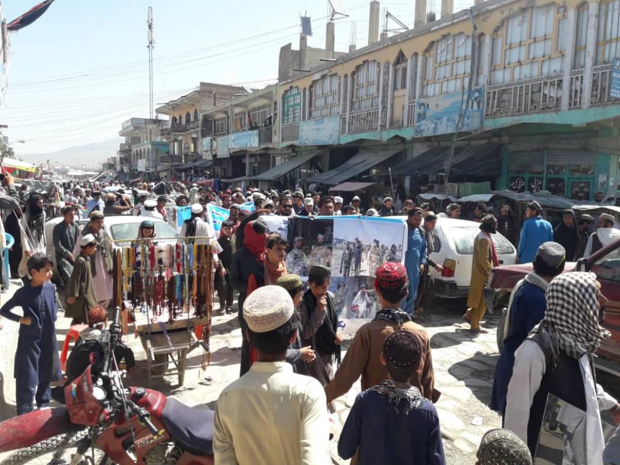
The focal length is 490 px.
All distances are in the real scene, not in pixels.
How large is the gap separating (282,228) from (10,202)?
10.7ft

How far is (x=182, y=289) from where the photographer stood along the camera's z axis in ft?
16.4

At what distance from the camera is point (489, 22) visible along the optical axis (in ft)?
47.3

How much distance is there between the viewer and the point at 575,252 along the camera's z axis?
946 centimetres

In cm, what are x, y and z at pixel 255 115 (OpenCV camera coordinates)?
(-361, -770, 3197)

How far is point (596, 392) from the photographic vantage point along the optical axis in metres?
2.64

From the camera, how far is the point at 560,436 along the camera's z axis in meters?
2.50

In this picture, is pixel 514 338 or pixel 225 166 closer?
pixel 514 338

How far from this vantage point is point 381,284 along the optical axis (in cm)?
283

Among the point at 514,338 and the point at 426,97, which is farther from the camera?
the point at 426,97

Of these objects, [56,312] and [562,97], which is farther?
[562,97]

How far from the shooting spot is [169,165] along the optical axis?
45.3m

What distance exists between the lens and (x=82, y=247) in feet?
17.2

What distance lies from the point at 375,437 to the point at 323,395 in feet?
1.47

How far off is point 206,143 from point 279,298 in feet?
123

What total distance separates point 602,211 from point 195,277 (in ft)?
24.7

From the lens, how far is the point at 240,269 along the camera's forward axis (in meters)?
4.73

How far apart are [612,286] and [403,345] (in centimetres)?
351

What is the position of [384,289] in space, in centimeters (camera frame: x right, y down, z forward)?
(43, 33, 283)

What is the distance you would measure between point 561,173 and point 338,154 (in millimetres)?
12125

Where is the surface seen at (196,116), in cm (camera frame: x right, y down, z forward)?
(-1018, -1046, 4366)

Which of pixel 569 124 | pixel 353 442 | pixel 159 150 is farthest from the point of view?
pixel 159 150

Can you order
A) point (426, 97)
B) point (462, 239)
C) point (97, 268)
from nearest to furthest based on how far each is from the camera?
point (97, 268) < point (462, 239) < point (426, 97)
